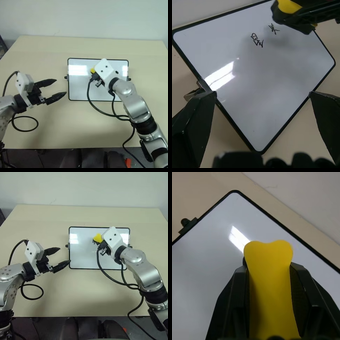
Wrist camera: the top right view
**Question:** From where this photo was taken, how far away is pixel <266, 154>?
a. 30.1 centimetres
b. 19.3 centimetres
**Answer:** b

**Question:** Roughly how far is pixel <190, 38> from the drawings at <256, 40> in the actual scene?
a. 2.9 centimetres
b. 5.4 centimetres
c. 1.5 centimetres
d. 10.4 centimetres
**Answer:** d

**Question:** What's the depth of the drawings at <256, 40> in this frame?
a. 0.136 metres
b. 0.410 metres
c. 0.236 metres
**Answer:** c

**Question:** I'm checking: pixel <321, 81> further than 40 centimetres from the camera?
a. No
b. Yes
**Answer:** a

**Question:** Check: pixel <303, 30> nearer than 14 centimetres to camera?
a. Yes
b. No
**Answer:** b

